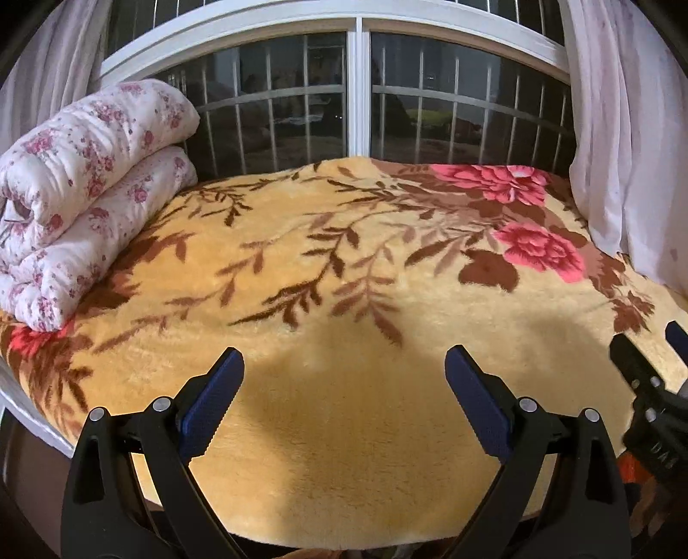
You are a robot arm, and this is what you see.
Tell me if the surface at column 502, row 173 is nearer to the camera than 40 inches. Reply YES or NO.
YES.
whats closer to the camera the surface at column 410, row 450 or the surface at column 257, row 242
The surface at column 410, row 450.
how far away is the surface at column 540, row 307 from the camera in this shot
10.3 inches.
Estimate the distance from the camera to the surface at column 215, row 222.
15.6 inches.
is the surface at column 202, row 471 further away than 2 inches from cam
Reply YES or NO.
YES.
